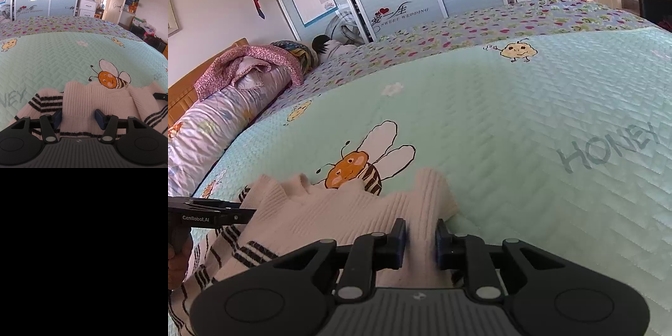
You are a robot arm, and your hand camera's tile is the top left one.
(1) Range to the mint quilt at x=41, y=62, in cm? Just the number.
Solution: 25.7
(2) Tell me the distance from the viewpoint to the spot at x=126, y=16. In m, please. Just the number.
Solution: 1.885
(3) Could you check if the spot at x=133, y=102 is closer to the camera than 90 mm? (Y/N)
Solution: N
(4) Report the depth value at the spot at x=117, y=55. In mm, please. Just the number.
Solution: 387
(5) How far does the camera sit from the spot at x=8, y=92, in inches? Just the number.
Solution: 6.6
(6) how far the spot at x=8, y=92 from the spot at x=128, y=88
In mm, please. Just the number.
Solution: 294
